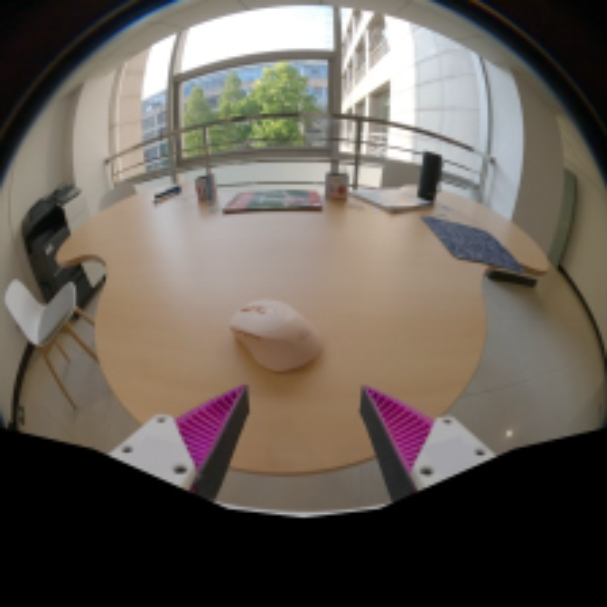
the pale beige mouse near (275, 334) physical width = 9.0 centimetres
camera-to-dark mouse mat near (472, 242) distance = 51.7 centimetres
the pale beige mouse near (275, 334) depth = 23.1 centimetres
